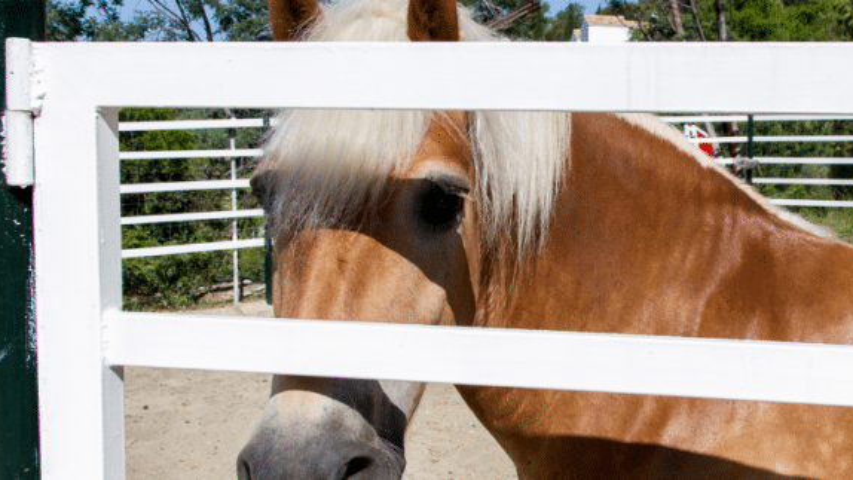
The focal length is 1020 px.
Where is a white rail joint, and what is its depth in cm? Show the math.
Pixel: (18, 115)
Edges: (18, 39), (18, 186)
Size in the image = 186 - 39 = 147 px
Real size ≈ 16.0 cm
Depth = focal length × real size / size in the image = 1020 × 16.0 / 147 = 111.0 cm
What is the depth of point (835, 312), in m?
1.749
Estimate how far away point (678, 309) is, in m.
1.718
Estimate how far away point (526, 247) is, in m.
1.623
